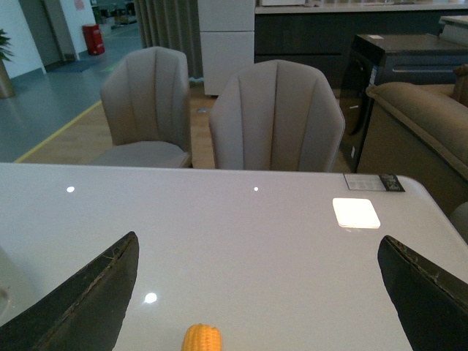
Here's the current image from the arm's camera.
> Work out how the tool tip must move in its own frame to touch the corn.
left: 4.9 cm; down: 28.6 cm; forward: 13.9 cm
